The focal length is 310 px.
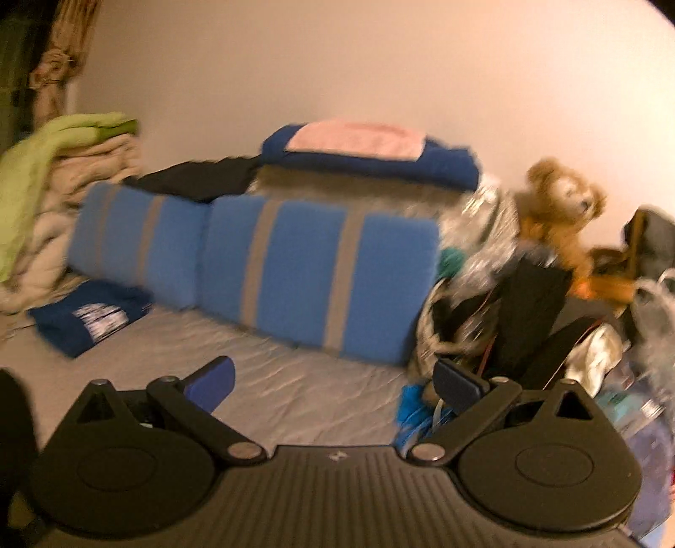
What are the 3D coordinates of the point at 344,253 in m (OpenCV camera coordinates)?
(0.018, -0.070, 0.673)

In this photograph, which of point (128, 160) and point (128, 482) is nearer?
point (128, 482)

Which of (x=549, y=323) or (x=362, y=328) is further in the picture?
(x=362, y=328)

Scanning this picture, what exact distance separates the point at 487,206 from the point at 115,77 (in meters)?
1.671

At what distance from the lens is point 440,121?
2.568 feet

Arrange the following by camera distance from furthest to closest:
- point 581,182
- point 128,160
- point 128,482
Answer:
1. point 128,160
2. point 581,182
3. point 128,482

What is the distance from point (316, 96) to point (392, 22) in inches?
13.93

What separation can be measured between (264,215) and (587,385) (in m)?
0.744

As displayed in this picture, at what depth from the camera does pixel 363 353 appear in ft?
2.277

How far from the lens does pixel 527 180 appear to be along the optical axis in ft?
2.511

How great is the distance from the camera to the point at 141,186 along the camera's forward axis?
804 mm

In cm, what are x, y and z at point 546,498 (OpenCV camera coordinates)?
(3.7, 3.7, 3.6)

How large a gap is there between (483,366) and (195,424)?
1.674 ft

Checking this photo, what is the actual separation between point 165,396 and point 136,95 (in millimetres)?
1512

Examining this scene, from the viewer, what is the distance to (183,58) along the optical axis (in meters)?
0.891

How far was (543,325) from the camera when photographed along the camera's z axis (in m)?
0.473

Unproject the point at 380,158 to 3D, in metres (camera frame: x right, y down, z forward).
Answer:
(0.100, -0.286, 0.658)

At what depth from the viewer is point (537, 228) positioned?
2.293 feet

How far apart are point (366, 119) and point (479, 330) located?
677 millimetres

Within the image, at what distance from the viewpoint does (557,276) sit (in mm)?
493

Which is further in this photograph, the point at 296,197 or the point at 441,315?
the point at 296,197

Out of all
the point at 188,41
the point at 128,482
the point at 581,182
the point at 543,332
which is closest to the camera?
the point at 128,482

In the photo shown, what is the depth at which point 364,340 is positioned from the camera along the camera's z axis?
68.6cm
